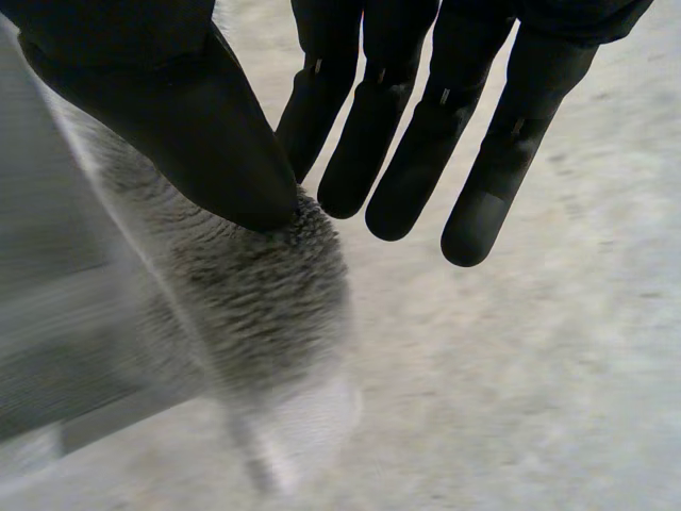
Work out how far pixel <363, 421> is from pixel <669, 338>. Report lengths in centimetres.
48.0 centimetres

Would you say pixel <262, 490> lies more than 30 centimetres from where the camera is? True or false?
true

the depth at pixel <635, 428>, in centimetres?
60.6 centimetres

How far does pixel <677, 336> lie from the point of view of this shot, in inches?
24.5 inches

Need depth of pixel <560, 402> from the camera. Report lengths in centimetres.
58.8 centimetres

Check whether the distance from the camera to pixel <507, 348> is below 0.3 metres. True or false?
false

